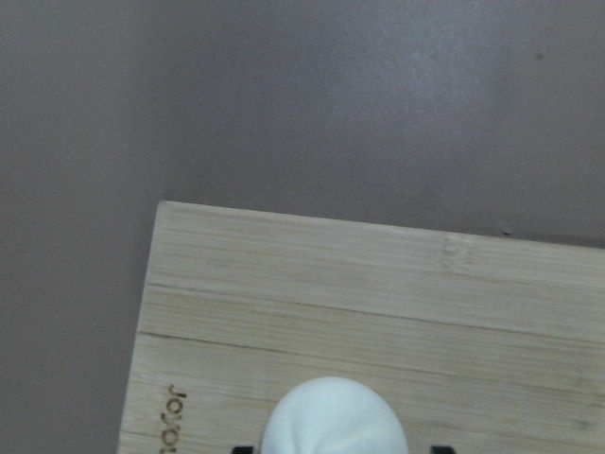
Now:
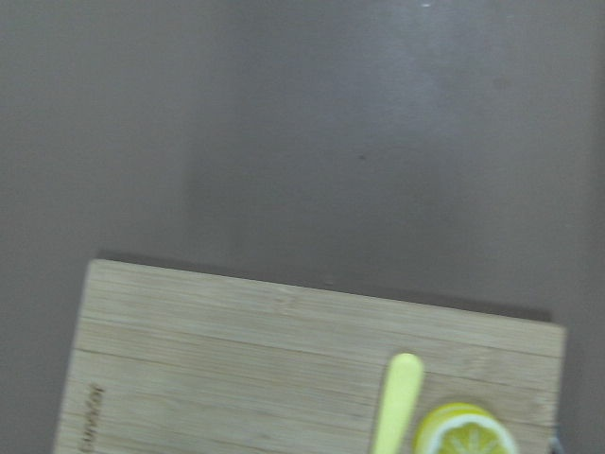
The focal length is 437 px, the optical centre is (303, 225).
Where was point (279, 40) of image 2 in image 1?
out of view
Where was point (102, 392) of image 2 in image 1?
[185, 397]
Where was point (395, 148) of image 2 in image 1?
[591, 39]
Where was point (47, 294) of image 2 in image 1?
[94, 258]
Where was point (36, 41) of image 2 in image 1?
out of view
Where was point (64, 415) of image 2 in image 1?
[125, 435]
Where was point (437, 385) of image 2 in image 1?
out of view
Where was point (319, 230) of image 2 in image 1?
[489, 155]
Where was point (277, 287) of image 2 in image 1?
[444, 233]
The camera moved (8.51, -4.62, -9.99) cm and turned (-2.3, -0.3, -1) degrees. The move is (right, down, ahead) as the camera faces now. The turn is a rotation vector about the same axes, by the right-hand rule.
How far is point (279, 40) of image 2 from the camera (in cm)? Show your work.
Match in image 1: out of view, so can't triangulate
Depth by eye ≈ 33.5 cm
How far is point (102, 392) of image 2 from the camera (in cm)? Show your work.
Match in image 1: (185, 397)
Lens distortion: small
Corrected for the turn = (185, 397) rotated by (2.3, 0.3, 1) degrees = (186, 375)
Shift in x = 186 - 102 = 84 px
Pixels from centre = 186 - 303 = -117 px
Depth = (focal length × move right - pixels from centre × move ahead) / shift = (437 × 8.51 - (-117) × (-9.99)) / 84 = (3718.87 - 1168.83) / 84 = 2550.04 / 84 = 30.4 cm
